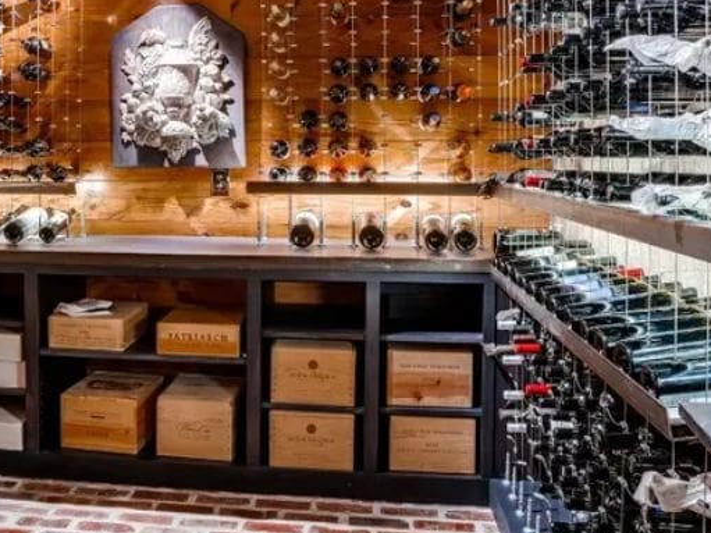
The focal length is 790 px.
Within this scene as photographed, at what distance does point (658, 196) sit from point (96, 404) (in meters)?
3.05

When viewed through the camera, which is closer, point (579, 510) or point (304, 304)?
point (579, 510)

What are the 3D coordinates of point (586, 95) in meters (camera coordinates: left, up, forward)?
(-0.71, 0.55, 2.58)

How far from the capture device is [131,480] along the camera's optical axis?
4.10 m

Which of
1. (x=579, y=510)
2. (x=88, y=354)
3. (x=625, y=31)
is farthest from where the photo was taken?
(x=88, y=354)

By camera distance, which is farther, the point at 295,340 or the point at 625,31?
the point at 295,340

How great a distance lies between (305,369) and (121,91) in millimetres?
2028

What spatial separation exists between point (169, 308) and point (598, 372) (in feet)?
9.74

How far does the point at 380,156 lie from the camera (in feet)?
15.3

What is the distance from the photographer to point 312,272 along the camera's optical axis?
3.99 m

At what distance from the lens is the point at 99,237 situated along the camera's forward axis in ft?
15.3

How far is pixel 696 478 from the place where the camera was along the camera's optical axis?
1.86m

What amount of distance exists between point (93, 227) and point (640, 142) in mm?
3493

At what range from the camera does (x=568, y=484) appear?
307cm

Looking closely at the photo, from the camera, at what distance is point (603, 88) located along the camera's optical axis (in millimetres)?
2490

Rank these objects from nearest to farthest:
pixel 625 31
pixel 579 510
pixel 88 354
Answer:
pixel 625 31, pixel 579 510, pixel 88 354

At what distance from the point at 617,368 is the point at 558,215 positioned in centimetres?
72

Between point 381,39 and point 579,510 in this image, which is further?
point 381,39

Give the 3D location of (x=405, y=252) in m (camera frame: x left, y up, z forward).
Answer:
(-0.24, 0.09, 4.29)

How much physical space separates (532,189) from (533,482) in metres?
1.28

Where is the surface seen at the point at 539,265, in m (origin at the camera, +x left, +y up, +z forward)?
(-0.68, 0.02, 3.21)

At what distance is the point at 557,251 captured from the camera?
3.39 meters

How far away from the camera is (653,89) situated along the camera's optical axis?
219 cm
